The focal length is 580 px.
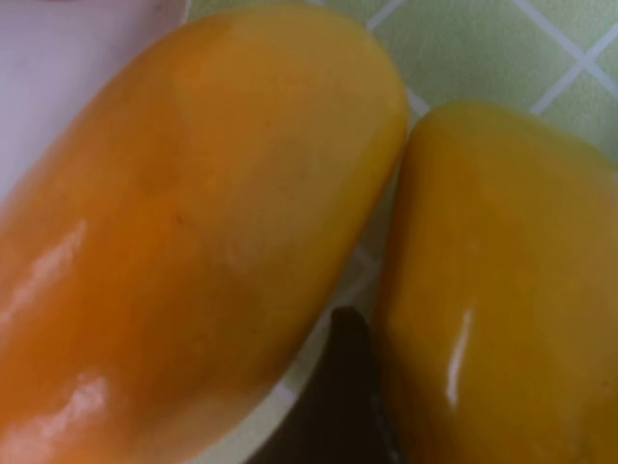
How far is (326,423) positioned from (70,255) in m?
0.04

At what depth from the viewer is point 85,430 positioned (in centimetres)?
8.2

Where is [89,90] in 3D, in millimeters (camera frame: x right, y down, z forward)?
(-55, -36, 148)

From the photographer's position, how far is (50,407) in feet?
0.27

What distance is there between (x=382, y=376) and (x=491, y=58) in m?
0.09

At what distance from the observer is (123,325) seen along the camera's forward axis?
83 millimetres

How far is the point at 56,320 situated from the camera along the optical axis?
0.08 m

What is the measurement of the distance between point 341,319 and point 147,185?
1.82 inches

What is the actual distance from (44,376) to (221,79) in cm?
5.1

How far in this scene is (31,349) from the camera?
3.23 inches

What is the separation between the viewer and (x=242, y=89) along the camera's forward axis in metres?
0.09

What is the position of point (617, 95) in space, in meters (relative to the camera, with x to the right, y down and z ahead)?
(0.080, -0.035, 0.154)

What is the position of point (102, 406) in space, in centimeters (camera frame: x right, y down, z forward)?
(-2.9, 2.5, 8.2)

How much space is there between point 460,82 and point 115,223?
103 mm

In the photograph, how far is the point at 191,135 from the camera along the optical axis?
0.288 ft

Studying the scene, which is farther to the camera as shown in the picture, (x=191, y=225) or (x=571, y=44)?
(x=571, y=44)

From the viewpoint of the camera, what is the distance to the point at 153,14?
0.496 feet

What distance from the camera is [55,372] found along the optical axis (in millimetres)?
82

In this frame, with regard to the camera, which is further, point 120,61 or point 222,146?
point 120,61

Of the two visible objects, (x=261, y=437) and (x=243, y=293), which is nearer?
(x=243, y=293)
